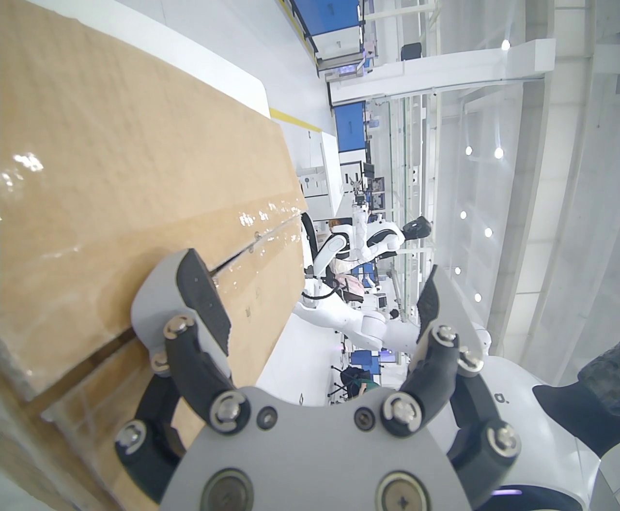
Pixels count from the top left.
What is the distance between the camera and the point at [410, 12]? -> Its depth is about 217.9 in.
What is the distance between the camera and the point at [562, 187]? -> Its depth is about 222.0 in.
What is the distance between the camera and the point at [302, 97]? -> Its depth is about 147.3 in.
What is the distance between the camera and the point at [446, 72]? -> Its depth is about 222.4 in.
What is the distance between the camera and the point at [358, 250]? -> Its depth is about 77.6 in.
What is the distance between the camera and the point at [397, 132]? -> Its depth is about 310.8 in.
